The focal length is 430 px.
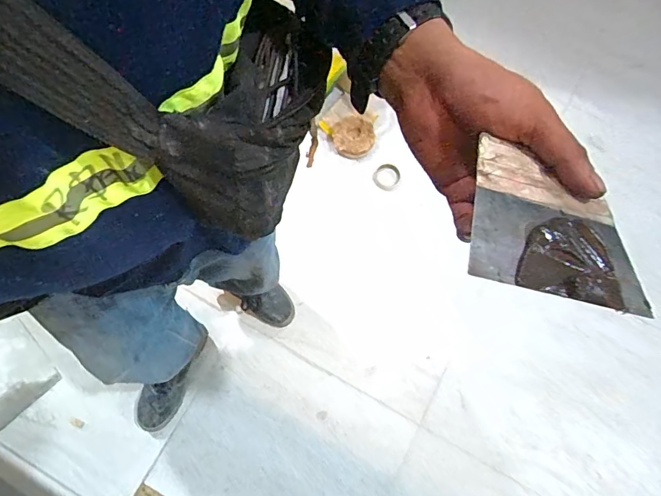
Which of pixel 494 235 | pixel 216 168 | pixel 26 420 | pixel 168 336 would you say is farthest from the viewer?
pixel 26 420

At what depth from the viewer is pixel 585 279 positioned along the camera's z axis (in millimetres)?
226

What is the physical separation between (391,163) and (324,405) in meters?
0.783

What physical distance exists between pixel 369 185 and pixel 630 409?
104.4cm

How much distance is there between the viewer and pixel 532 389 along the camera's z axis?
129.3cm

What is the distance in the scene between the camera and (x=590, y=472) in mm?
1218

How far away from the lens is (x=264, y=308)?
1246 mm

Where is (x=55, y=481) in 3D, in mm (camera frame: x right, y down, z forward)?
(-738, 625, 1134)

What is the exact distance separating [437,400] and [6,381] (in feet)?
4.086

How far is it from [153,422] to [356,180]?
95.0 cm

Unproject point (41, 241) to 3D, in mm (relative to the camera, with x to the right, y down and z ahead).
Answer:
(-175, -4, 256)

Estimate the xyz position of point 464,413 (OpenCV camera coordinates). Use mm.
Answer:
(390, 478, 1247)

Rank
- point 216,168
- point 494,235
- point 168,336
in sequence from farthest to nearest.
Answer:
point 168,336
point 216,168
point 494,235

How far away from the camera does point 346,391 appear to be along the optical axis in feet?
4.110

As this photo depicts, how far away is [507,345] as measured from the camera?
129.5 cm

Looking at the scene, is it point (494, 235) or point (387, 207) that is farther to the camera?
point (387, 207)

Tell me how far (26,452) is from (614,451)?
1.643 m

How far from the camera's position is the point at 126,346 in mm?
714

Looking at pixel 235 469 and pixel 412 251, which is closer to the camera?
pixel 235 469

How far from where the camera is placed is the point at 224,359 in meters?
1.261

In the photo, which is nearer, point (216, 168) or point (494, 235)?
point (494, 235)

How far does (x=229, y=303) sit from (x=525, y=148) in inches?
45.00

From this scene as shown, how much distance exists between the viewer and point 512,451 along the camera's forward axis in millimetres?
1220
